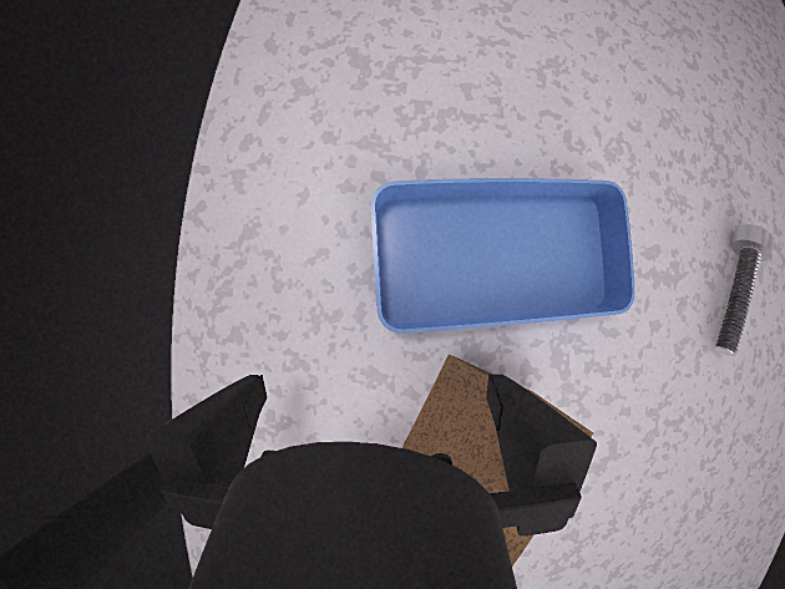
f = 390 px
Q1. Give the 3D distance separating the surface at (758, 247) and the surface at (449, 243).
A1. 19.6 centimeters

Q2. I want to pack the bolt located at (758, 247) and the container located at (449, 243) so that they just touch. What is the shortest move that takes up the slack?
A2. 8.3 centimeters

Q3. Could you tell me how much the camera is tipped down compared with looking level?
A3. 89°

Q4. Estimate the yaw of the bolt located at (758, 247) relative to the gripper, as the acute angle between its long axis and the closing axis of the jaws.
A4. 65°

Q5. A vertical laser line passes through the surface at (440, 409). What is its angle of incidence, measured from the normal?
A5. 53°

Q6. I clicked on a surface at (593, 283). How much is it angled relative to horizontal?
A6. 0°

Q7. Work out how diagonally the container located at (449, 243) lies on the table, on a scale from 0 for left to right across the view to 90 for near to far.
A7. 4°

